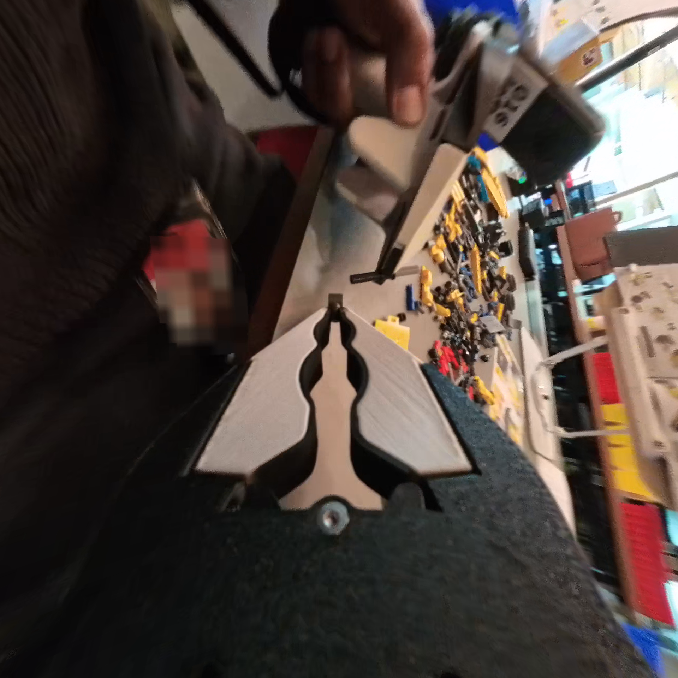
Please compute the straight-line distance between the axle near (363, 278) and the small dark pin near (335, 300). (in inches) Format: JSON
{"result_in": 0.8}
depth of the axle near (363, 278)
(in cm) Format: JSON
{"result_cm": 15.0}
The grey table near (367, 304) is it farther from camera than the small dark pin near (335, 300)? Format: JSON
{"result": true}
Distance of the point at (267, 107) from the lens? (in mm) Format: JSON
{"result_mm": 903}
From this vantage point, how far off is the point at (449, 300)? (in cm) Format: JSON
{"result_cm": 29.1}
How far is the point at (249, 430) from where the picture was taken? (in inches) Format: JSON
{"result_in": 2.9}
